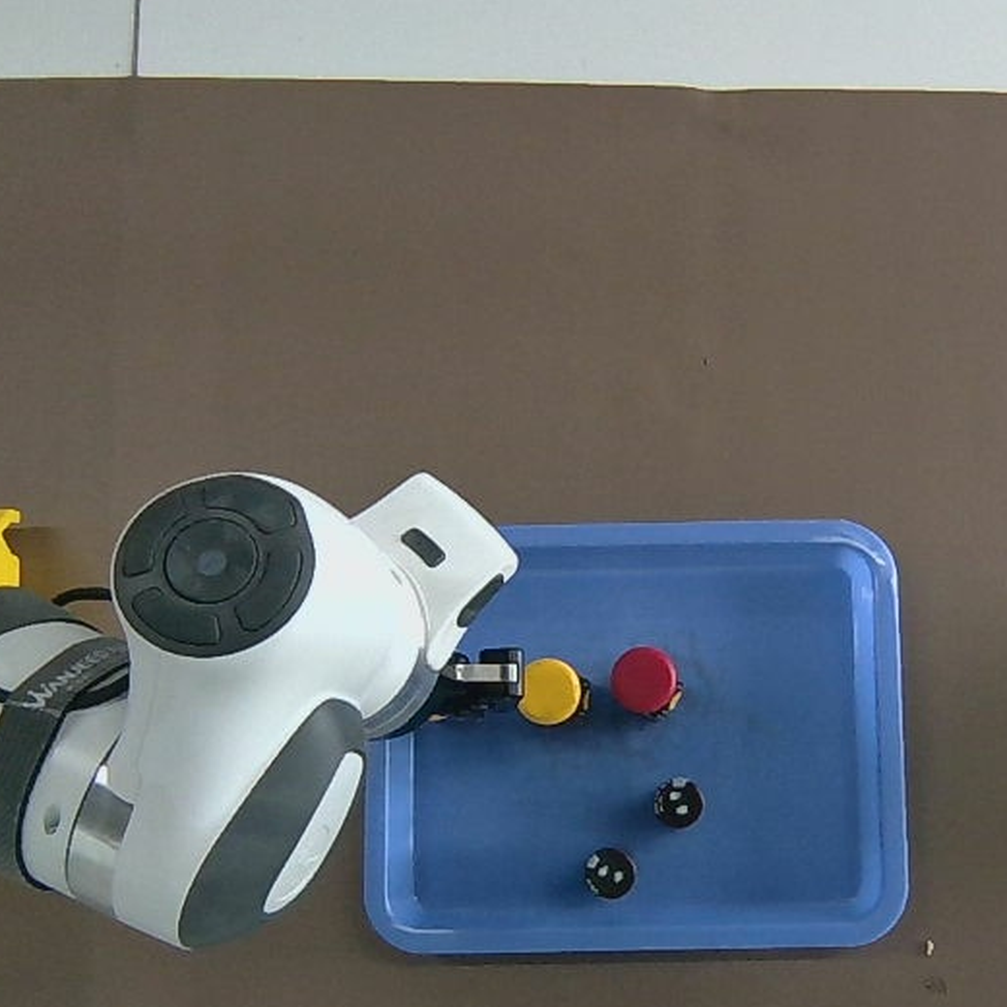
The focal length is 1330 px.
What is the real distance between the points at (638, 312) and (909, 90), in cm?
23.9
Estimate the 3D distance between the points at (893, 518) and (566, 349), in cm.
24.3
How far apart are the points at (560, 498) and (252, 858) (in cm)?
43.1
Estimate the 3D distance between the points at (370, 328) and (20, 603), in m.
0.418
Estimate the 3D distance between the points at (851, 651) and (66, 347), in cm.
55.5
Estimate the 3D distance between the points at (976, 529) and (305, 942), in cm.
50.7
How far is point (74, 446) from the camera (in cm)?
87.5
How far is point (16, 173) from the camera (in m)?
0.887
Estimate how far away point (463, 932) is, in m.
0.812
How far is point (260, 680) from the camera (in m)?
0.466
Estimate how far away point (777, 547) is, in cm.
84.6
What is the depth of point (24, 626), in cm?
50.4
